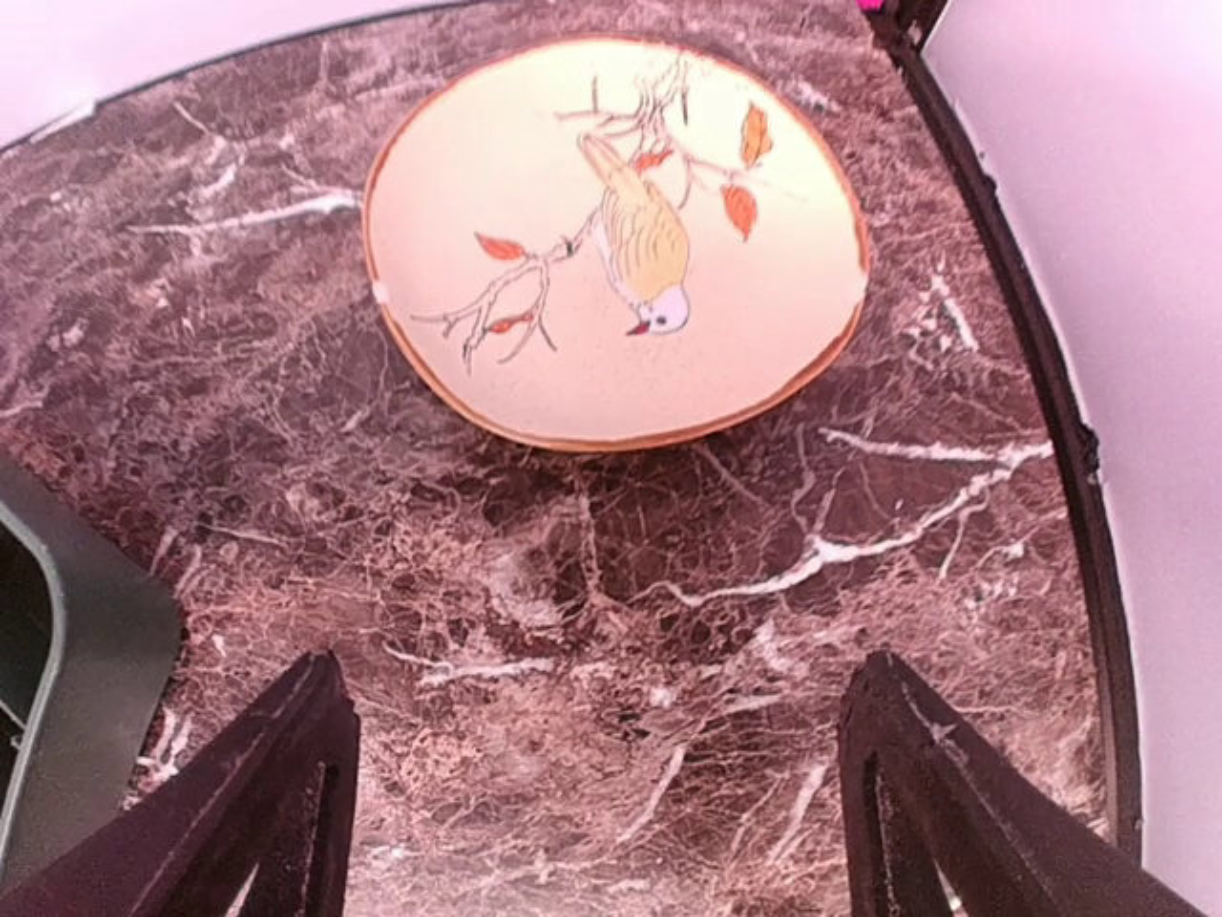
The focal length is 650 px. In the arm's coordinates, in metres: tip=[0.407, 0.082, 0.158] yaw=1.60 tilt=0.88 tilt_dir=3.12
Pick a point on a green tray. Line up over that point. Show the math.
Green tray: at (86, 621)
Spot straight below the gripper: (579, 659)
Offset right in the picture ~ -0.148 m
Offset up in the picture ~ 0.001 m
Picture right, in the arm's axes = (cos(yaw), sin(yaw)) = (cos(1.60), sin(1.60)) = (-0.029, 1.000)
Picture up, in the arm's axes = (-sin(yaw), cos(yaw)) = (-1.000, -0.029)
Move = offset right * picture right + offset up * picture up = -0.148 * (-0.029, 1.000) + 0.001 * (-1.000, -0.029) = (0.003, -0.148) m
Goal = tip + move = (0.407, 0.082) + (0.003, -0.148) = (0.410, -0.066) m
Distance to move = sqrt(0.003**2 + (-0.148)**2) = 0.148 m
Lined up to begin with (within 0.02 m)? 0.148 >= 0.02, so no
